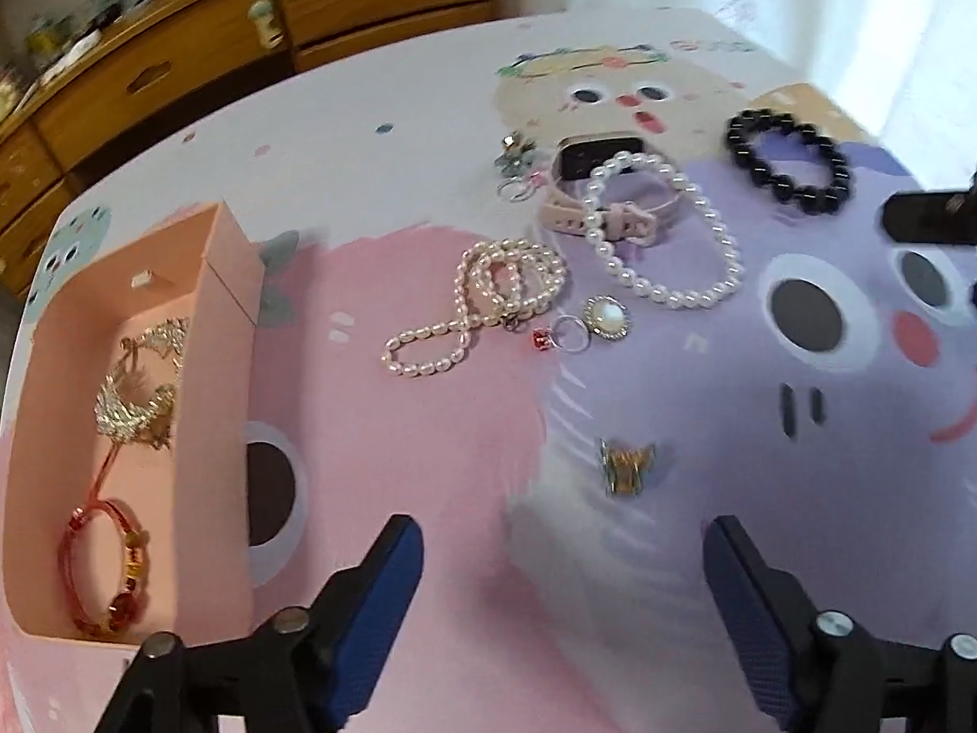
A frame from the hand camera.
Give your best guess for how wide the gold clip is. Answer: I'd say 1.7 centimeters.
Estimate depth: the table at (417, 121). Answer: Roughly 26.0 centimeters from the viewpoint.
